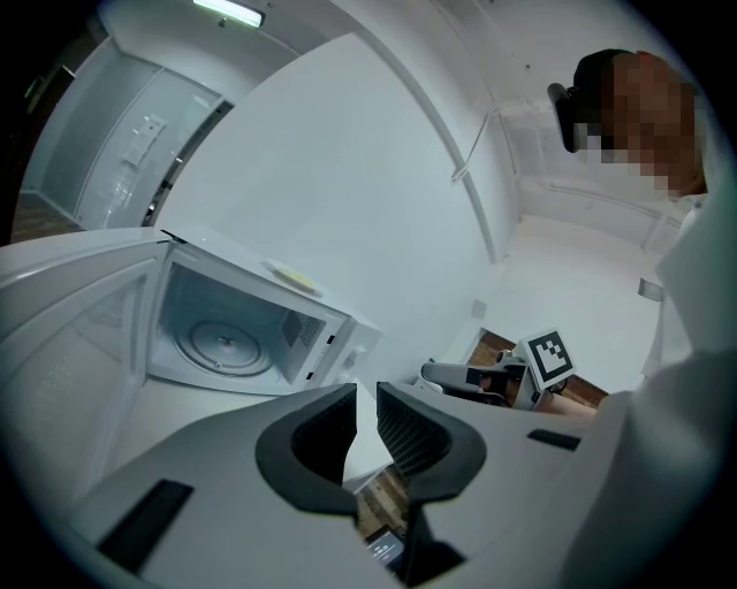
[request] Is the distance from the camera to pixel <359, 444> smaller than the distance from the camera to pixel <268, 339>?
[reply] yes
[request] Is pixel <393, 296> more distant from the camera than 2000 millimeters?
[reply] no
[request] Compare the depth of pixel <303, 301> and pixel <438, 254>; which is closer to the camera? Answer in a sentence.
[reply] It looks like pixel <303, 301> is nearer.
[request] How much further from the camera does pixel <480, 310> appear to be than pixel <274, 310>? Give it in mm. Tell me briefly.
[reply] By about 1186 millimeters.
